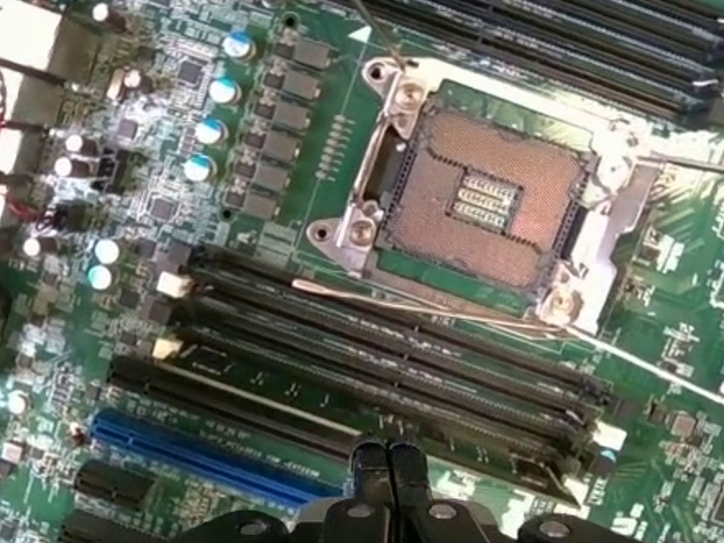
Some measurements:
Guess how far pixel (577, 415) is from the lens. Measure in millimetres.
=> 216 mm.
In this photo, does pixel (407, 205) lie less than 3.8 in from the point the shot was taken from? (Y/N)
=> N.
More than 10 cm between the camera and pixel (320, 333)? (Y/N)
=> Y.
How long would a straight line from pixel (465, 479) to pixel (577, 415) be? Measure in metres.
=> 0.045 m.
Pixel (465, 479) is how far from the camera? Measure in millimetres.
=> 230 mm.
